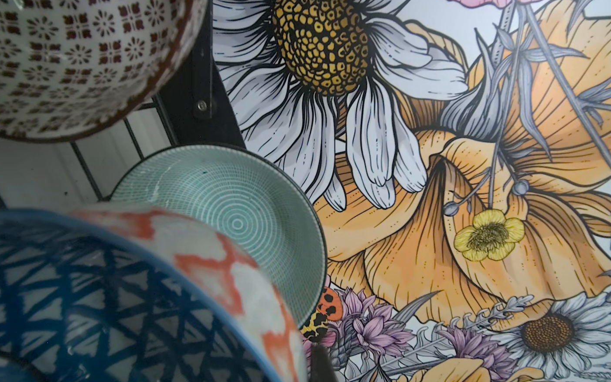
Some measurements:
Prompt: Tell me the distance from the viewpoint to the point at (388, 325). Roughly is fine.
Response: 369 mm.

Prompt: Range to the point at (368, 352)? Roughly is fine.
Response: 390 mm.

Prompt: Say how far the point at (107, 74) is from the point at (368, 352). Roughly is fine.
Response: 401 mm.

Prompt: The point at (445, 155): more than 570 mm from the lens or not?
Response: No.

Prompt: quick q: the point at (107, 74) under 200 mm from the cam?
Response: Yes.

